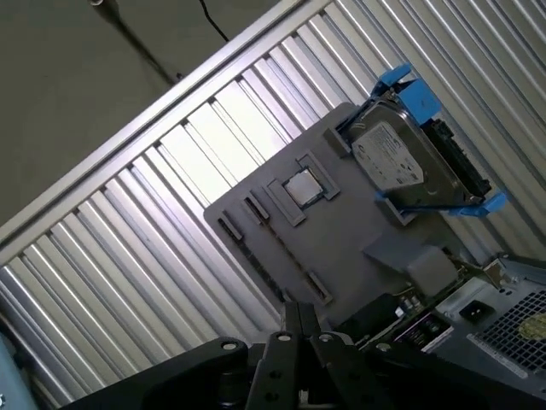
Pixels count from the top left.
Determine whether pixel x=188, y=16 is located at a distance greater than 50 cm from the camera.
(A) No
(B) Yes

(B)

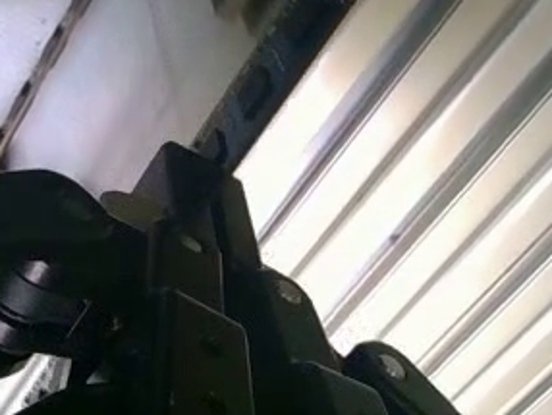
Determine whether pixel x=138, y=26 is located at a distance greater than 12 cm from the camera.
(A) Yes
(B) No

(A)

